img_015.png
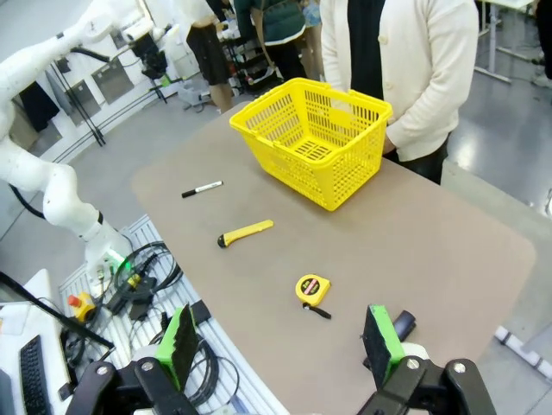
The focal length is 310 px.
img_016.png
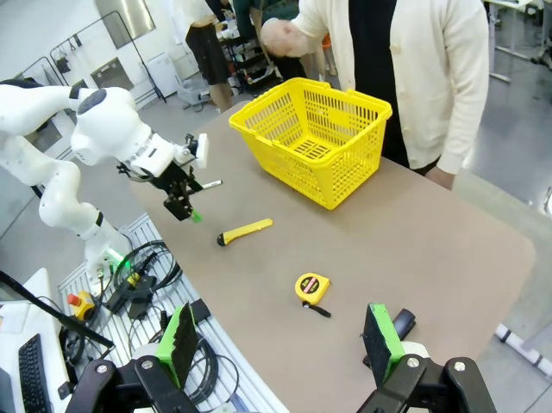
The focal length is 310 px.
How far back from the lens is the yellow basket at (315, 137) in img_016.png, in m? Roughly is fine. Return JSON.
{"result_m": 0.9}
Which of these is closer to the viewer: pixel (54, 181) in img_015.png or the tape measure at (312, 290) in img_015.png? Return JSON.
{"result": "tape measure at (312, 290) in img_015.png"}
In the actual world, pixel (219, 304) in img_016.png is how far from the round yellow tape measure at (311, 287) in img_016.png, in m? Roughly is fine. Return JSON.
{"result_m": 0.2}
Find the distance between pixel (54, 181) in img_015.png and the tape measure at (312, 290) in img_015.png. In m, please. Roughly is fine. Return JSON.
{"result_m": 0.8}
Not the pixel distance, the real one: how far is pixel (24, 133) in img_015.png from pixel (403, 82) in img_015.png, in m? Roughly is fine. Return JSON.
{"result_m": 4.1}
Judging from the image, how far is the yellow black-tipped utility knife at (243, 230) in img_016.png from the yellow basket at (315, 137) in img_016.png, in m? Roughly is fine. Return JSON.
{"result_m": 0.4}
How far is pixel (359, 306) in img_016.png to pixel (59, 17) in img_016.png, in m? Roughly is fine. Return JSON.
{"result_m": 4.5}
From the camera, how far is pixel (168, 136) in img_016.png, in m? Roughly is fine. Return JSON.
{"result_m": 3.2}
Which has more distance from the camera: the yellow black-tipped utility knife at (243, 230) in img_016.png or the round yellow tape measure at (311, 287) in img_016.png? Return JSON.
{"result": "yellow black-tipped utility knife"}
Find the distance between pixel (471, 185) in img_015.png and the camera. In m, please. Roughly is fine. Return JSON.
{"result_m": 1.7}
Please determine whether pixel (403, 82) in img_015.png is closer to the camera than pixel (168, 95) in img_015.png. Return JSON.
{"result": true}
